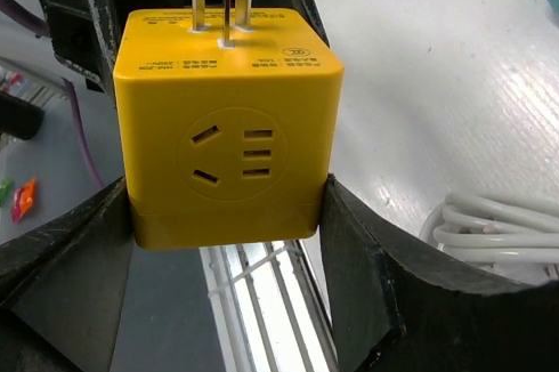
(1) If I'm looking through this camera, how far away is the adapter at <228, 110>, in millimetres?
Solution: The camera is 116 millimetres from the adapter at <228, 110>.
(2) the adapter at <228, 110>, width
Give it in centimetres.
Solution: 5.7 centimetres, roughly.
